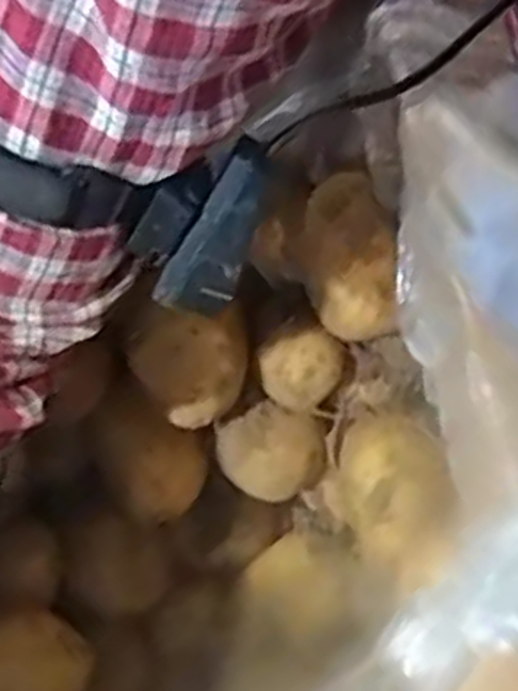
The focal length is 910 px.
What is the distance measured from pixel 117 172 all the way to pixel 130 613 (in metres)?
0.347

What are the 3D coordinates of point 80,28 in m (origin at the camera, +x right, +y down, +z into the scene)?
(-0.054, -0.099, 0.288)

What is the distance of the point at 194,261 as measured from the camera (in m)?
0.357

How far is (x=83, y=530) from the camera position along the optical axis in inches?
23.81

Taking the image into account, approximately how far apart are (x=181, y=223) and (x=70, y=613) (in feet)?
1.048

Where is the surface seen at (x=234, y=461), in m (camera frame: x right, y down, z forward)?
(-0.013, 0.070, 0.563)

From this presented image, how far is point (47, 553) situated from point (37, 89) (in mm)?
369

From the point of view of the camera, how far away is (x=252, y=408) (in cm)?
56.5

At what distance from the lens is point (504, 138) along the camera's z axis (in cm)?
26.0

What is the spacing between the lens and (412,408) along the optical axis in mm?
553

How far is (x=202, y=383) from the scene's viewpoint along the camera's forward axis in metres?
0.517

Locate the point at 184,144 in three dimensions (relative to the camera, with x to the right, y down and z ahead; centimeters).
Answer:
(-2.5, -7.1, 32.2)

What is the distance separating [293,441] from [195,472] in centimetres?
6.4

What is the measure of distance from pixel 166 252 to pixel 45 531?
0.296 meters

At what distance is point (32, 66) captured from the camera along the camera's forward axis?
0.294 metres

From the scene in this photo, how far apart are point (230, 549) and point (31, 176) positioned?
33.9cm

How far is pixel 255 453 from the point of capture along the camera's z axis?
1.835 feet

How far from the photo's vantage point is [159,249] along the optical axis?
35.8 centimetres
